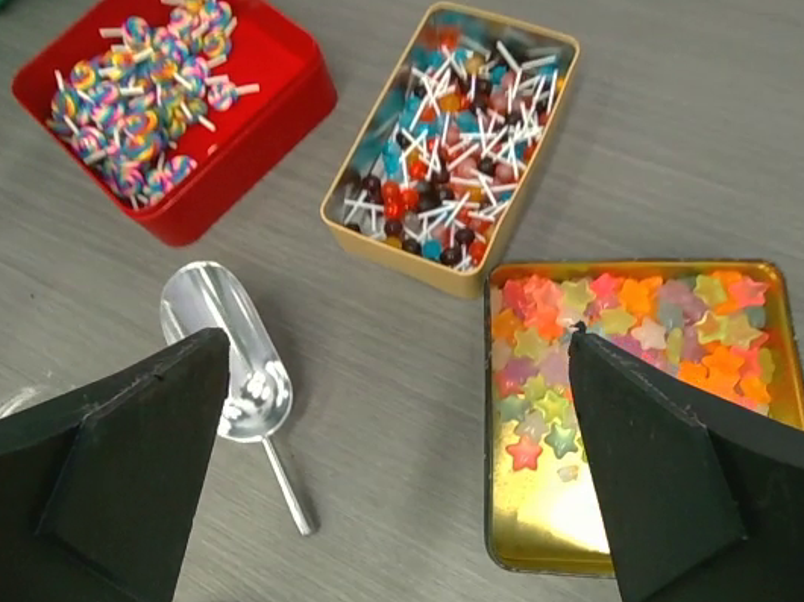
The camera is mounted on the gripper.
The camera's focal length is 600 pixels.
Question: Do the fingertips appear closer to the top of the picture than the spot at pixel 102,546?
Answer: Yes.

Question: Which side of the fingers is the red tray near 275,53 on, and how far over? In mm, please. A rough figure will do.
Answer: Just about 110 mm left.

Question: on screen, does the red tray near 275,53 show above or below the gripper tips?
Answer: In the frame, the red tray near 275,53 is above the gripper tips.

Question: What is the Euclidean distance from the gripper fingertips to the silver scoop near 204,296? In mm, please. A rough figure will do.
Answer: 251 mm in a straight line.

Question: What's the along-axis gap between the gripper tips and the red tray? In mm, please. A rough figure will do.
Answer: Looks like 377 mm.

